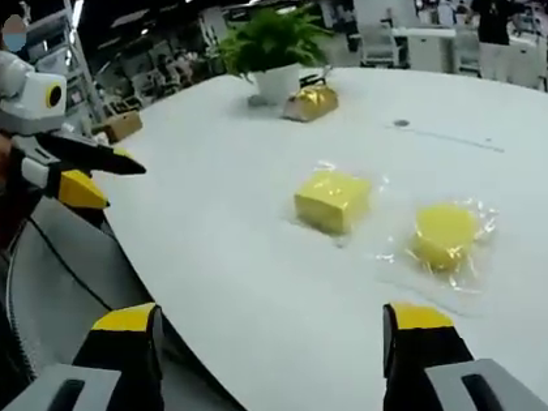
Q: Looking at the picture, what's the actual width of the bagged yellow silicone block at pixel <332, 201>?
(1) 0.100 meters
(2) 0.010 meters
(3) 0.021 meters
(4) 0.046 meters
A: (1) 0.100 meters
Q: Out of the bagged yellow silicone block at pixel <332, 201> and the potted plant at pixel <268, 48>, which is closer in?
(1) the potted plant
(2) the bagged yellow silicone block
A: (2) the bagged yellow silicone block
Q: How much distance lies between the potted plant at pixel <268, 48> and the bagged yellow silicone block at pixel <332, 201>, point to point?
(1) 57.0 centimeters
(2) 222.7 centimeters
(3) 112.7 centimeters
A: (1) 57.0 centimeters
